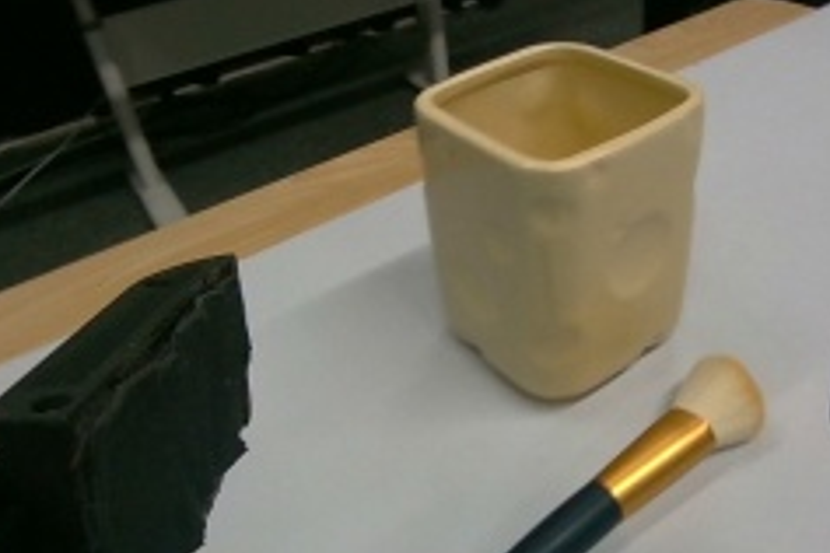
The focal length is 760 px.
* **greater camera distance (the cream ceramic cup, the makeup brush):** The cream ceramic cup
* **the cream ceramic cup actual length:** 14cm
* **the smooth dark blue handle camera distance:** 24cm
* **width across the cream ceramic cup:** 10cm
